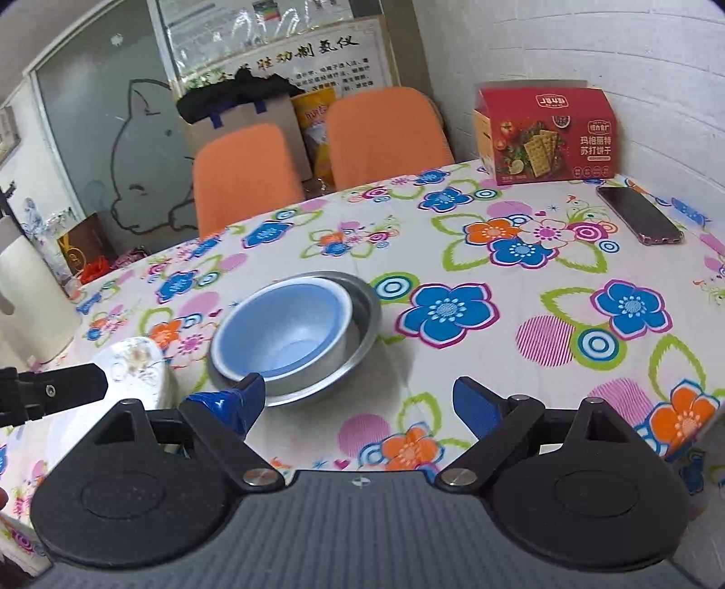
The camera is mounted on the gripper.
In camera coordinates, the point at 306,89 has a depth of 123.1 centimeters.
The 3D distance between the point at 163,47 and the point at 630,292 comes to 173.4 centimeters.
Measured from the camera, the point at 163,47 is 98.5 centimeters away.
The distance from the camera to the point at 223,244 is 54.7 centimeters.
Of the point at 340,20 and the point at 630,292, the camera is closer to the point at 630,292.
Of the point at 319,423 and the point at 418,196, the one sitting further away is the point at 418,196.
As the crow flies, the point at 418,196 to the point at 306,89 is 106.8 centimeters.
